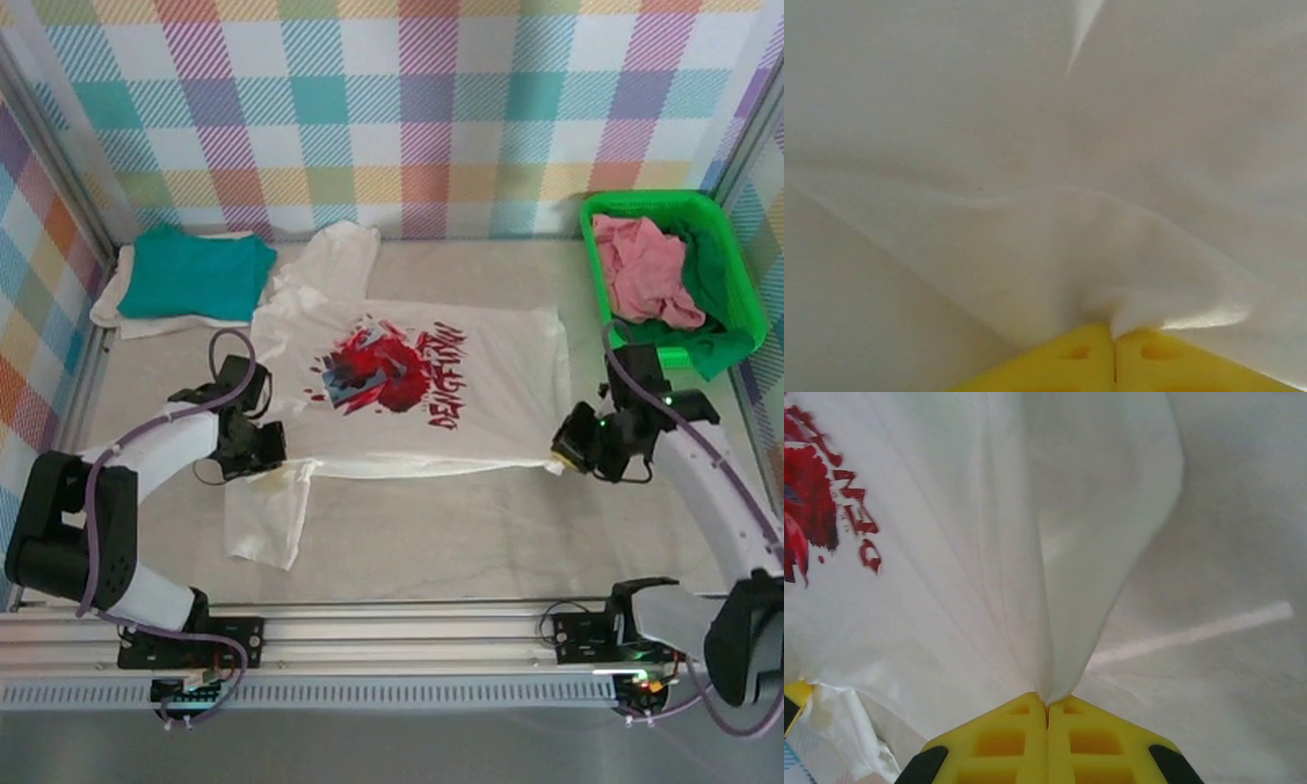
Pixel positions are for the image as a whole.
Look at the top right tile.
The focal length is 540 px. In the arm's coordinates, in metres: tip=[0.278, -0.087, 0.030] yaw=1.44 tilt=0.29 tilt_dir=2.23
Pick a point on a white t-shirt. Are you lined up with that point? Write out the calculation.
White t-shirt: pixel (1230, 23)
Spot straight below the gripper: (1103, 318)
Error right in the picture ≈ 0.023 m
Error up in the picture ≈ 0.055 m
Picture right, in the arm's axes = (cos(yaw), sin(yaw)) = (cos(1.44), sin(1.44)) = (0.130, 0.991)
Picture up, in the arm's axes = (-sin(yaw), cos(yaw)) = (-0.991, 0.130)
Move = error right * picture right + error up * picture up = 0.023 * (0.130, 0.991) + 0.055 * (-0.991, 0.130) = (-0.052, 0.030) m
Goal = tip + move = (0.278, -0.087) + (-0.052, 0.030) = (0.226, -0.057) m
Distance to move = sqrt((-0.052)^2 + 0.030^2) = 0.060 m
Lined up (within 0.02 m)? 0.060 >= 0.02, so no
